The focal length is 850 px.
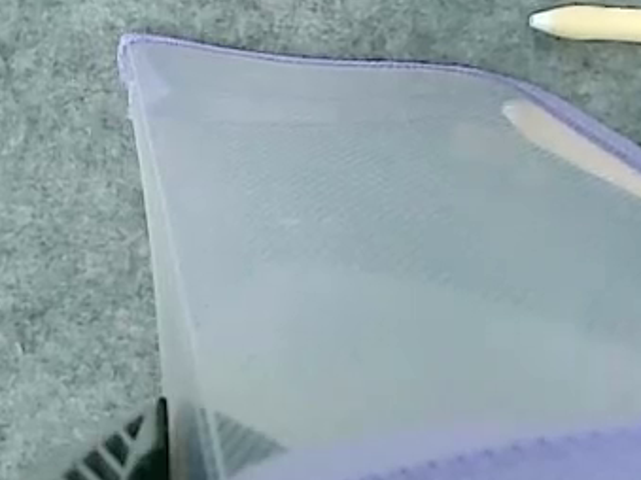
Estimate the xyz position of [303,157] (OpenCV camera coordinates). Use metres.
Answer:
(-0.004, -0.020, 0.211)

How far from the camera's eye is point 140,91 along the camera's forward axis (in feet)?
0.817

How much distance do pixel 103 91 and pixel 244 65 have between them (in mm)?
47

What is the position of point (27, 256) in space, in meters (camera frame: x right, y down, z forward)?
(-0.092, 0.005, 0.262)

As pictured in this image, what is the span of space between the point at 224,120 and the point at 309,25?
74mm

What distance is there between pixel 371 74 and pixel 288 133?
0.066m

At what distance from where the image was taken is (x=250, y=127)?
226 mm

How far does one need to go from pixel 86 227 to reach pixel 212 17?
0.266 feet

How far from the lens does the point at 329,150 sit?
218 millimetres

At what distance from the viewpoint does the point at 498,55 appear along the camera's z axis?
0.296 m

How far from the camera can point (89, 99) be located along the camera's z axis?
0.273 metres

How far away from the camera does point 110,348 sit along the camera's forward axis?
26.1 cm

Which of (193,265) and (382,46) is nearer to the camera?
(193,265)

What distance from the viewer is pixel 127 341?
262mm

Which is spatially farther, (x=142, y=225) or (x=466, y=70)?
(x=466, y=70)

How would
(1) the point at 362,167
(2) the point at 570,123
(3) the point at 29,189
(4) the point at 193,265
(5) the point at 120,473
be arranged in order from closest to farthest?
(5) the point at 120,473, (4) the point at 193,265, (1) the point at 362,167, (3) the point at 29,189, (2) the point at 570,123

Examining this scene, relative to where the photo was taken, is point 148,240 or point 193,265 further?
point 148,240

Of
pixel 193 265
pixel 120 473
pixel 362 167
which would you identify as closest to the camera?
pixel 120 473

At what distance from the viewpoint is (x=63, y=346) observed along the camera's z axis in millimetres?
259

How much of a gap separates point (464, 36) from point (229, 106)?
0.098m

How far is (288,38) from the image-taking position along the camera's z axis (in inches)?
11.28

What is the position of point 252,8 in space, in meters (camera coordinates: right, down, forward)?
(-0.023, -0.076, 0.286)
